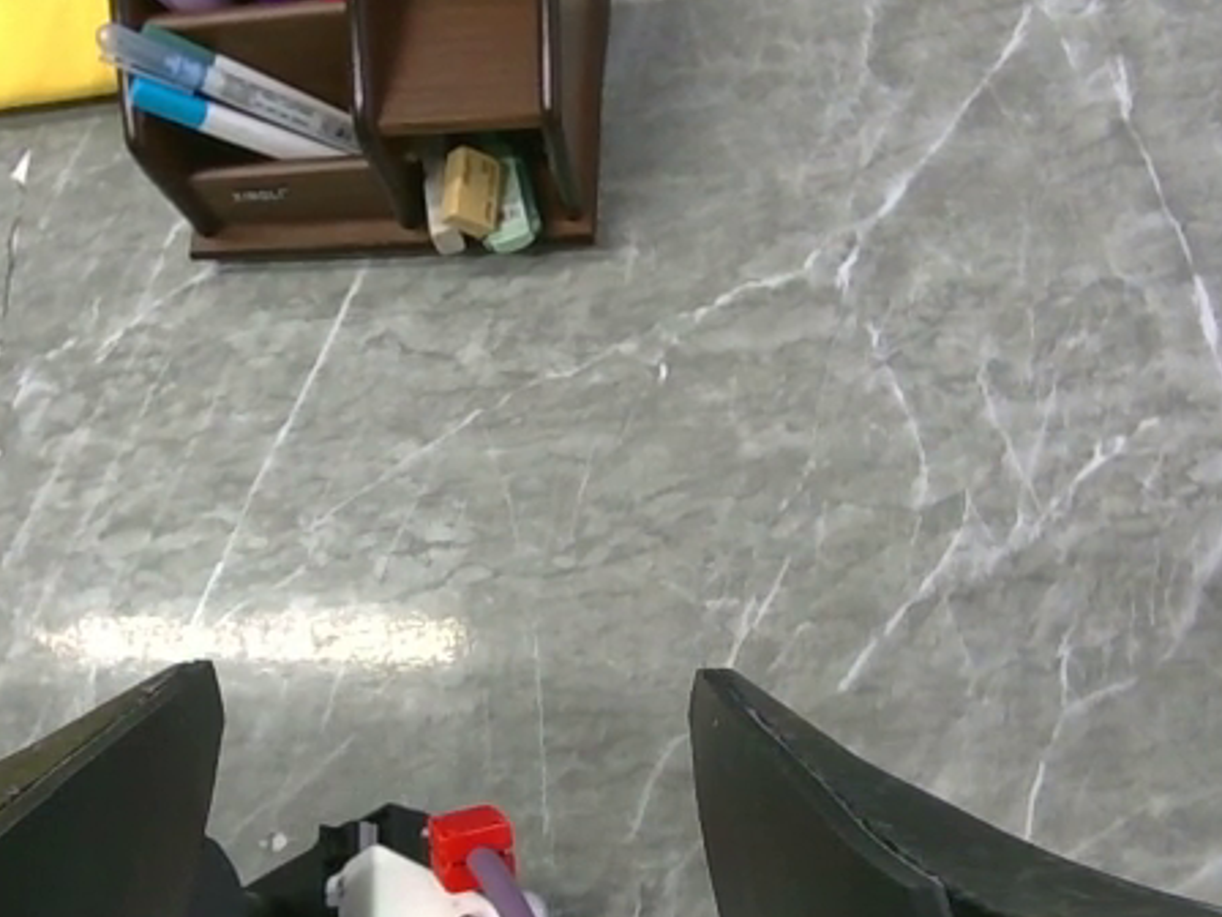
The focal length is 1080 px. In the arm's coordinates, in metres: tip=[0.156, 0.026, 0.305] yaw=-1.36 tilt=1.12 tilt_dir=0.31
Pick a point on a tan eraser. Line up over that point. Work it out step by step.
Tan eraser: pixel (470, 176)
Spot straight below the gripper: (643, 770)
Error right in the picture: about -0.061 m
Error up in the picture: about 0.249 m
Picture right, in the arm's axes = (cos(yaw), sin(yaw)) = (cos(-1.36), sin(-1.36)) = (0.209, -0.978)
Picture up, in the arm's axes = (-sin(yaw), cos(yaw)) = (0.978, 0.209)
Move = error right * picture right + error up * picture up = -0.061 * (0.209, -0.978) + 0.249 * (0.978, 0.209) = (0.231, 0.112) m
New position = tip + move = (0.156, 0.026) + (0.231, 0.112) = (0.387, 0.138) m
Length of the move = sqrt(0.231^2 + 0.112^2) = 0.257 m
Lined up to begin with (within 0.02 m)? 0.257 >= 0.02, so no
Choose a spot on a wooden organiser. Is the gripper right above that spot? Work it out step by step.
Wooden organiser: pixel (470, 20)
Spot straight below the gripper: (643, 770)
Error right in the picture: about -0.052 m
Error up in the picture: about 0.295 m
Picture right, in the arm's axes = (cos(yaw), sin(yaw)) = (cos(-1.36), sin(-1.36)) = (0.209, -0.978)
Picture up, in the arm's axes = (-sin(yaw), cos(yaw)) = (0.978, 0.209)
Move = error right * picture right + error up * picture up = -0.052 * (0.209, -0.978) + 0.295 * (0.978, 0.209) = (0.278, 0.113) m
New position = tip + move = (0.156, 0.026) + (0.278, 0.113) = (0.434, 0.139) m
Length of the move = sqrt(0.278^2 + 0.113^2) = 0.300 m
Lined up (within 0.02 m)? 0.300 >= 0.02, so no
